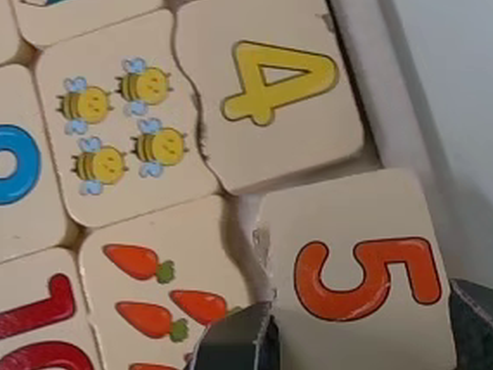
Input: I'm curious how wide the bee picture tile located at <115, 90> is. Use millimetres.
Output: ~27 millimetres.
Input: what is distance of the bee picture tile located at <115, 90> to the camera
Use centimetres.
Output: ~12.2 centimetres.
